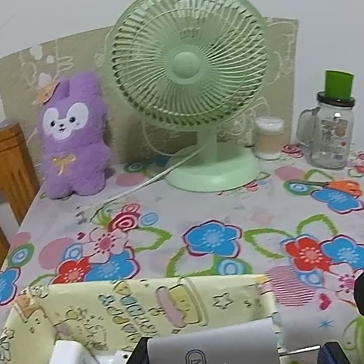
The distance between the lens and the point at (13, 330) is 18.7 cm.
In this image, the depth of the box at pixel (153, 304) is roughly 21.2 cm.
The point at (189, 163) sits 55.3 cm from the camera.
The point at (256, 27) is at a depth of 35.7 cm.
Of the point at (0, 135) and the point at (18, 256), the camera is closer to the point at (18, 256).
